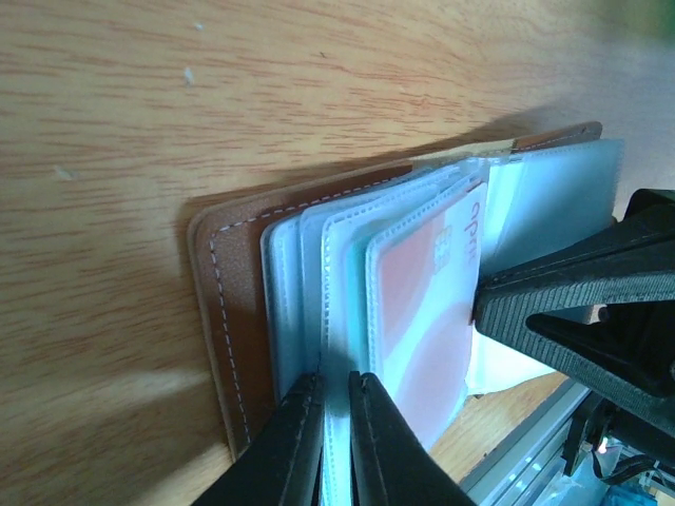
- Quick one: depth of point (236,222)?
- Around 0.074 m.
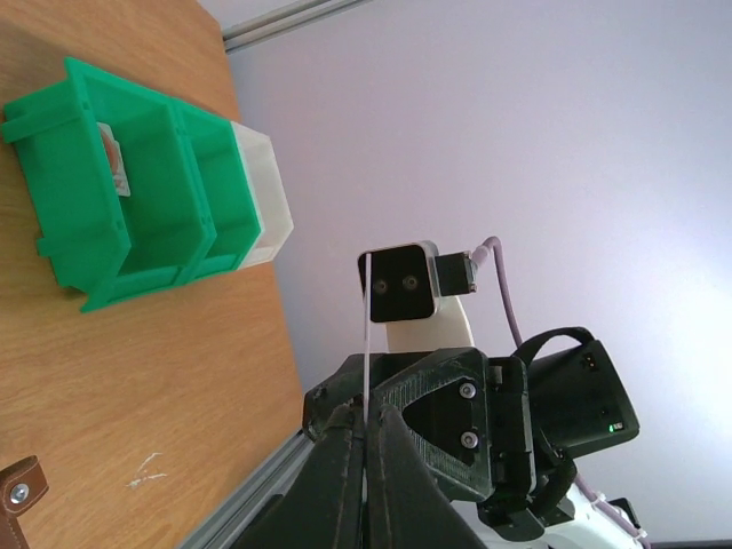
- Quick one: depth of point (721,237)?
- Around 0.649 m.
